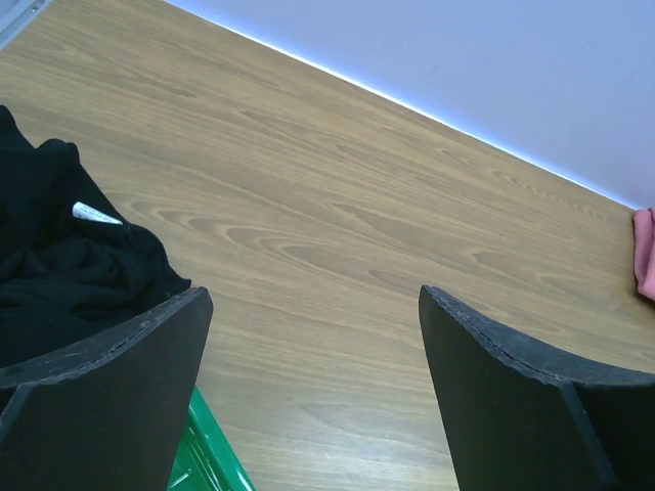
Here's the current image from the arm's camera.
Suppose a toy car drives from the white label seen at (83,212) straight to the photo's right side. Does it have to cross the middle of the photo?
Yes.

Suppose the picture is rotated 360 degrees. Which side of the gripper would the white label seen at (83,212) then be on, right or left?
Left.

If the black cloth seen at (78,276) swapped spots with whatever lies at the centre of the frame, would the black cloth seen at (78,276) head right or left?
Right.

